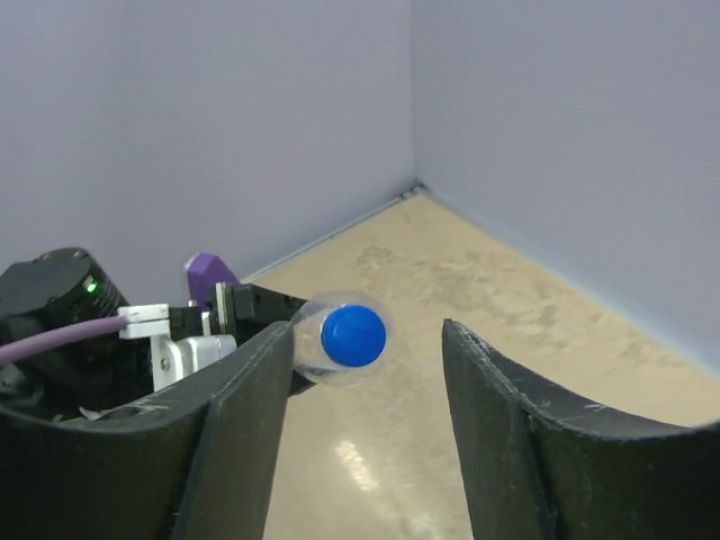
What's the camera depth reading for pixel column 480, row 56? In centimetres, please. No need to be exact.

71 centimetres

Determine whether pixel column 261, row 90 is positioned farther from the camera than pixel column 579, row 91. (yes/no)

yes

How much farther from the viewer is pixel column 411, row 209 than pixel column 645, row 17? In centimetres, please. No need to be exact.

44 centimetres

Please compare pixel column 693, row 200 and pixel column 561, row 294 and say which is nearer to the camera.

pixel column 693, row 200

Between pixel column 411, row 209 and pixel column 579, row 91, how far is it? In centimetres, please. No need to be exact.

40 centimetres

